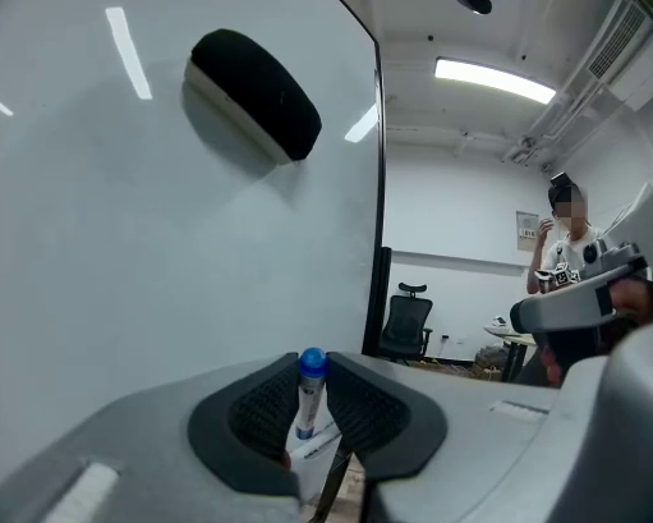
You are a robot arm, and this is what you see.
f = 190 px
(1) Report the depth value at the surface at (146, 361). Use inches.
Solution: It's 3.3 inches away.
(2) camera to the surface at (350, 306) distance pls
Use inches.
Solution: The depth is 10.6 inches.
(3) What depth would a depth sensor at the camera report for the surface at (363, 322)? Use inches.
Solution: The camera is 11.9 inches from the surface at (363, 322).
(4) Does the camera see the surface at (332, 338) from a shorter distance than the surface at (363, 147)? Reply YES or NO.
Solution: YES
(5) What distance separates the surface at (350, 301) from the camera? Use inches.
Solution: Roughly 10.5 inches from the viewpoint.
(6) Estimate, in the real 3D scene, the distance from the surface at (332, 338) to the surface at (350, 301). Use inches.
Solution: Around 2.3 inches, point to point.
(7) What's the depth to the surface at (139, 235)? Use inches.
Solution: It's roughly 3.3 inches from the lens.
